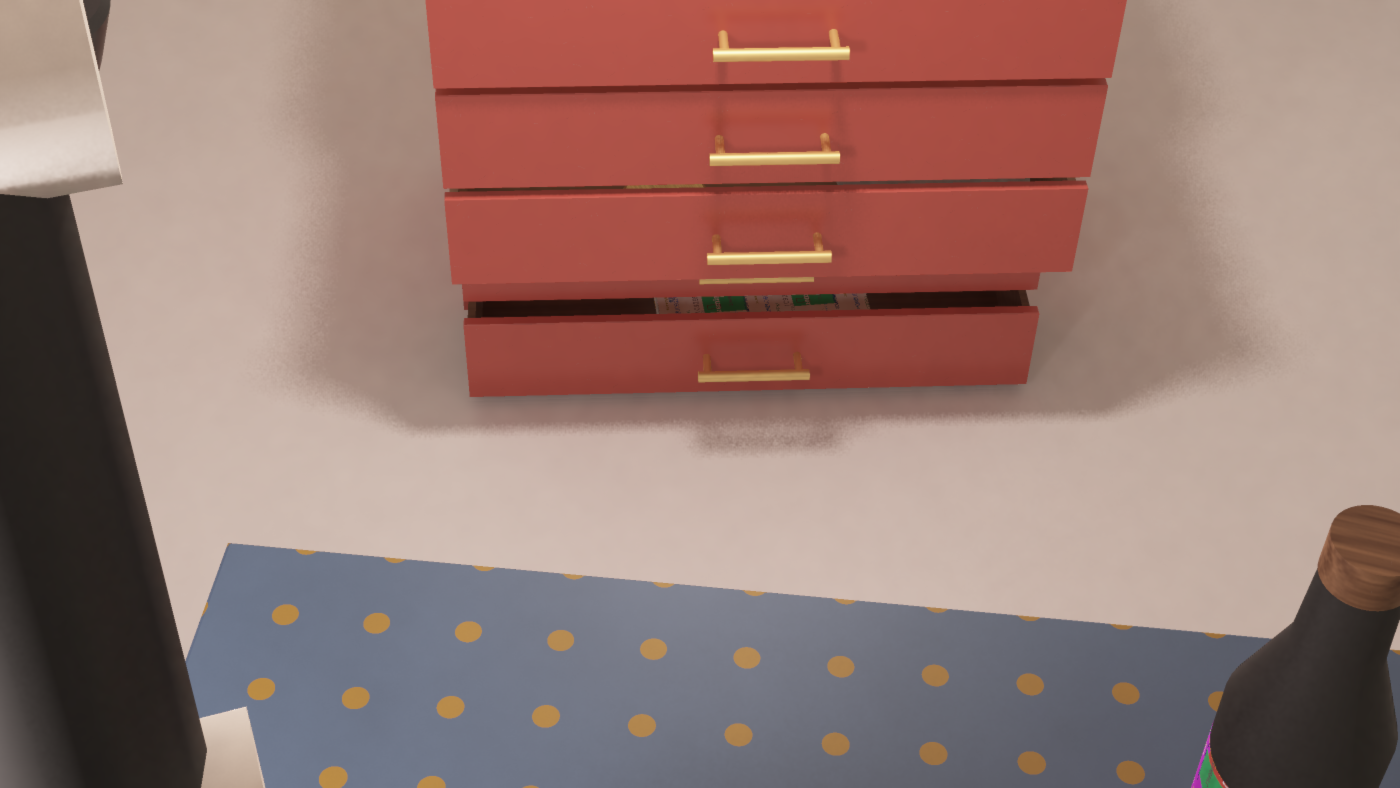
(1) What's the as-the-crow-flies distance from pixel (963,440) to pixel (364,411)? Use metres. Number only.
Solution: 0.62
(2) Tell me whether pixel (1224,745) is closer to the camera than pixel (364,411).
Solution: Yep
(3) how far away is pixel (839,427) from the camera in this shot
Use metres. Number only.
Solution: 2.06
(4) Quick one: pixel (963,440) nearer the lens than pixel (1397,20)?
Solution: Yep
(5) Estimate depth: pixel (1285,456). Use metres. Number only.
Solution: 2.04
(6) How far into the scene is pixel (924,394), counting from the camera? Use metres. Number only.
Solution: 2.09
